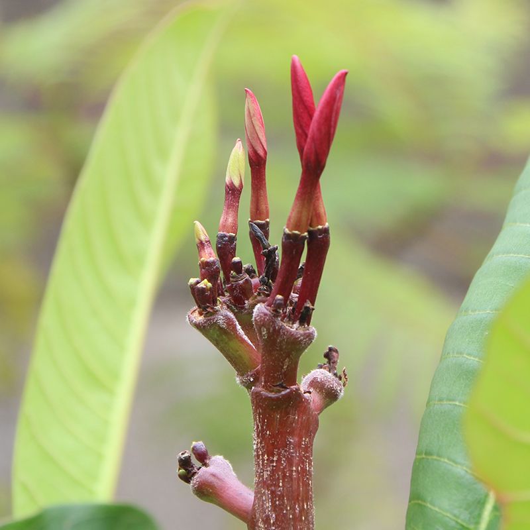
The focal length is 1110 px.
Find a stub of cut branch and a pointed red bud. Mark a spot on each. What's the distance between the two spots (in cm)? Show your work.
Stub of cut branch: at (216, 482), depth ≈ 18.1 cm
Pointed red bud: at (316, 152), depth ≈ 15.7 cm
Offset across the image ≈ 5.3 cm
Depth offset = 18.1 - 15.7 = 2.4 cm
Straight-line distance = sqrt(offset across the image^2 + depth offset^2) = sqrt(5.3^2 + 2.4^2) = 5.8 cm
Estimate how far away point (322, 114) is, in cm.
15.6
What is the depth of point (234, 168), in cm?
18.5
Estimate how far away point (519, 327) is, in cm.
14.2
